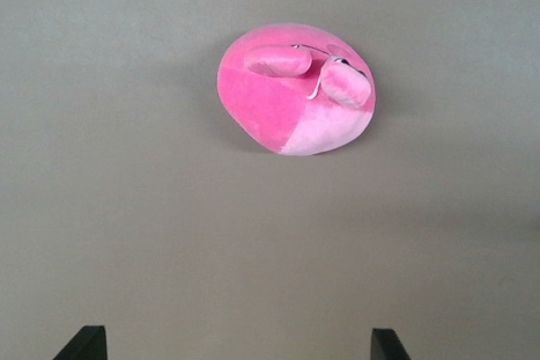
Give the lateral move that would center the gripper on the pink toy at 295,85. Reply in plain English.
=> The left/right gap between the gripper fingers and the pink toy at 295,85 measures 3.8 cm right.
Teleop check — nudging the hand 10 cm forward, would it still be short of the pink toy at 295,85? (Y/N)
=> Y
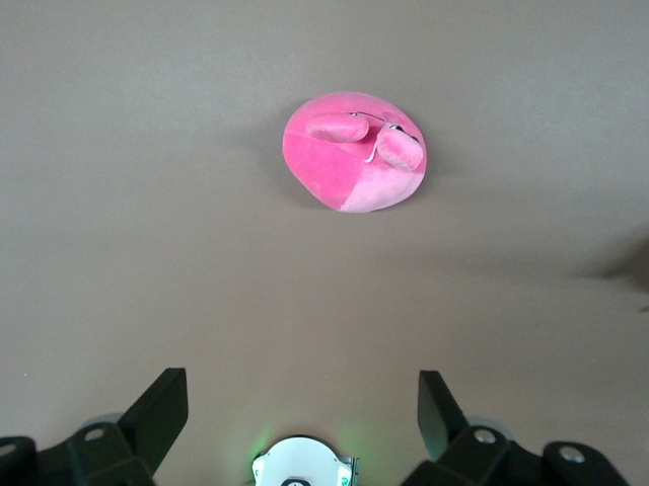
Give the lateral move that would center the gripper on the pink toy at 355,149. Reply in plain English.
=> The left/right gap between the gripper fingers and the pink toy at 355,149 measures 4.0 cm right.
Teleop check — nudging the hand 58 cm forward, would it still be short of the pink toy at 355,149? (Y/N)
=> N
